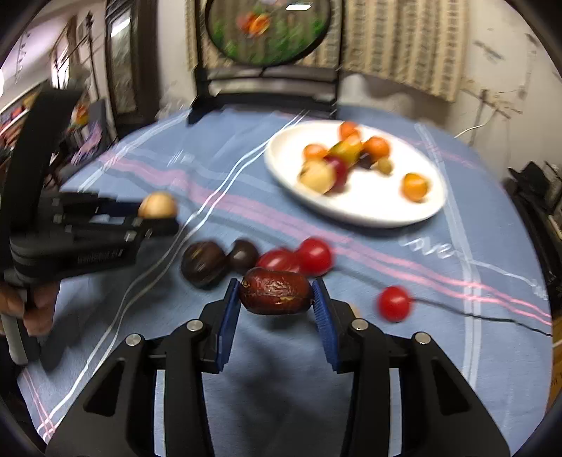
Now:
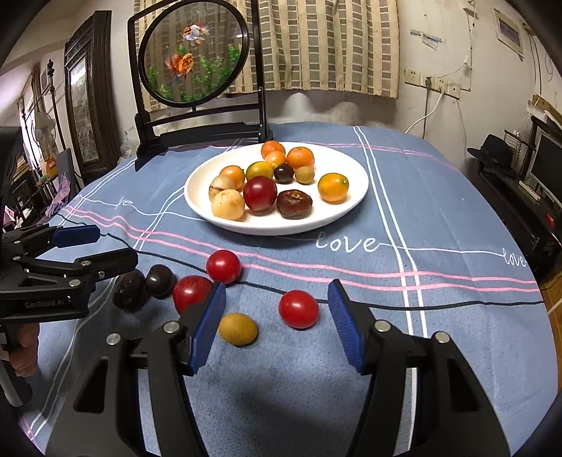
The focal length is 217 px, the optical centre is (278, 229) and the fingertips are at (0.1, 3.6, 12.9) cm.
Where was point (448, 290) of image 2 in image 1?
[496, 306]
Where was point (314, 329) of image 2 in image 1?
[401, 324]
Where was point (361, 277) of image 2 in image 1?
[437, 281]
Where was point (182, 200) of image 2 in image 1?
[255, 166]
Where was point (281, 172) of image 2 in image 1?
[362, 158]
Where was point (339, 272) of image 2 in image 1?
[421, 273]
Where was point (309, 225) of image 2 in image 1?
[398, 222]
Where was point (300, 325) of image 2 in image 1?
[395, 319]
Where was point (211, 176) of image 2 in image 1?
[287, 146]
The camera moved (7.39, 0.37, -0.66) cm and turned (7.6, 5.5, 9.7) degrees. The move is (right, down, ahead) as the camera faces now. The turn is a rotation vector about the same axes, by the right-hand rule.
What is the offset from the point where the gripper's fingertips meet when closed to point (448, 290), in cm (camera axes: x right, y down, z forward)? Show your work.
In image 1: (496, 306)
Lens distortion: too large to triangulate
Depth ≈ 14.4 cm
Right of the camera ≈ 15.2 cm
Down from the camera ≈ 5.5 cm
Offset = (right, down, depth) - fingertips = (15.2, 5.5, 14.4) - (0.1, 3.6, 12.9) = (15.1, 1.9, 1.5) cm
Between the fingers? no
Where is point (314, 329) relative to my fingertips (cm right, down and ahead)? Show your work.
In image 1: (401, 324)
Lens distortion: too large to triangulate
Depth ≈ 14.9 cm
Right of the camera ≈ 2.7 cm
Down from the camera ≈ 7.6 cm
Offset = (right, down, depth) - fingertips = (2.7, 7.6, 14.9) - (0.1, 3.6, 12.9) = (2.6, 4.0, 2.0) cm
Between the fingers? no
